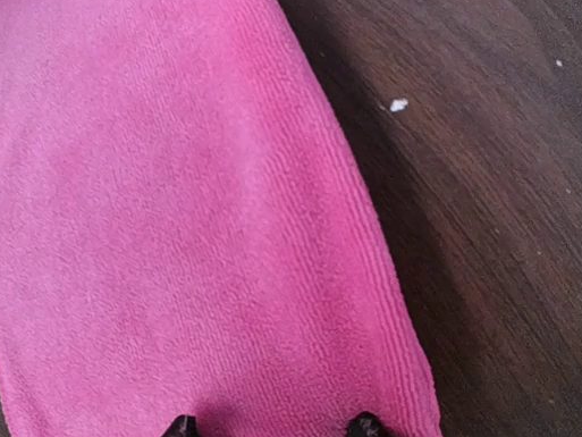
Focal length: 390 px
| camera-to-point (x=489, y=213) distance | 0.093 meters |
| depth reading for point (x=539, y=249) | 0.089 meters |
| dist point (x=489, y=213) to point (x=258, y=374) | 0.073 meters |
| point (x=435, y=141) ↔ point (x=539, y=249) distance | 0.041 meters |
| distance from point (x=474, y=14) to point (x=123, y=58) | 0.113 meters |
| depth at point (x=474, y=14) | 0.096 meters |
